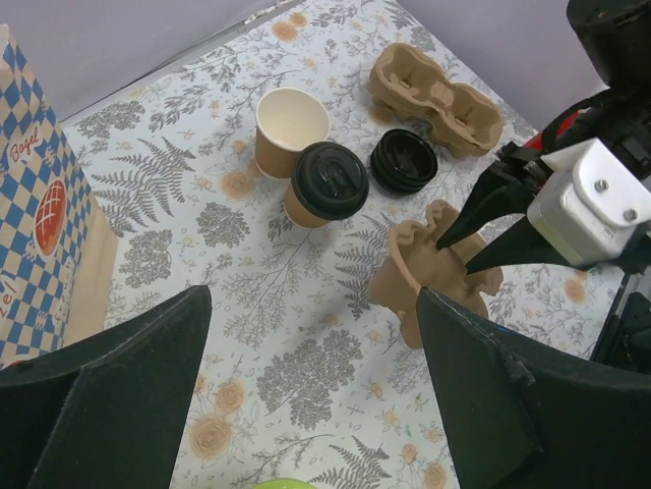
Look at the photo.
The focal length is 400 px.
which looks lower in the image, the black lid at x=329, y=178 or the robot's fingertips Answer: The robot's fingertips are lower in the image.
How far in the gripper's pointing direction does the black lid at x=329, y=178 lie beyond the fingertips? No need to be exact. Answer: 24 centimetres.
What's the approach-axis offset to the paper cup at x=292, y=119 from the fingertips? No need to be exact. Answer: Still 33 centimetres.
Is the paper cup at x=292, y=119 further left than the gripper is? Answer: yes
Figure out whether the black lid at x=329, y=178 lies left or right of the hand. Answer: Hmm, right.
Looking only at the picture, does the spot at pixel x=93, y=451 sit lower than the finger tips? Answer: Yes.
